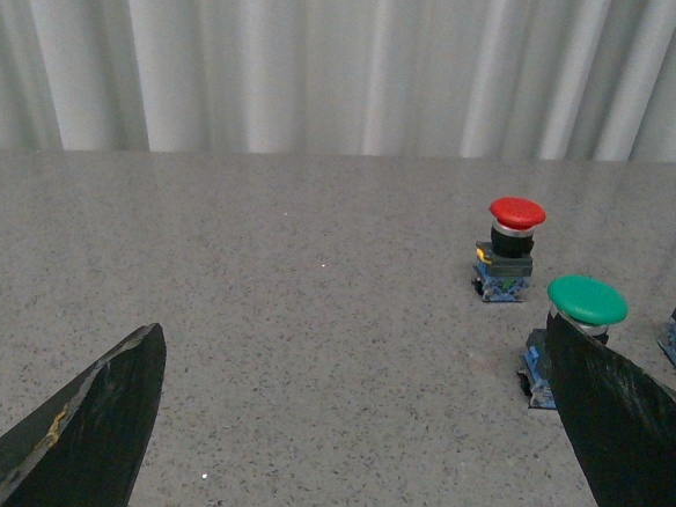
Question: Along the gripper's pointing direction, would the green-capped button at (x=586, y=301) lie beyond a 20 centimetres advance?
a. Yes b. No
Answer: b

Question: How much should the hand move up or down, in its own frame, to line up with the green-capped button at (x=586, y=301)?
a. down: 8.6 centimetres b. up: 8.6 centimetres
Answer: a

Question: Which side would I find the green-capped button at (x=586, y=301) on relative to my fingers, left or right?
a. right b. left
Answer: a

